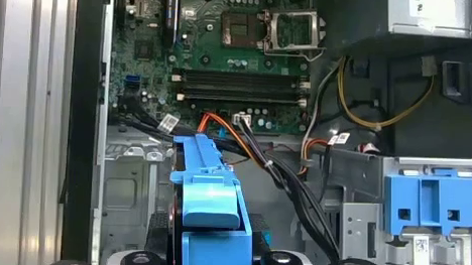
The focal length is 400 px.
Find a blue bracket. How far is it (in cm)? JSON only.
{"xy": [444, 200], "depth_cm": 31.5}
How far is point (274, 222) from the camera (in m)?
0.461
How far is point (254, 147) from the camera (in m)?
0.406
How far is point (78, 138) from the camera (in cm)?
28.7
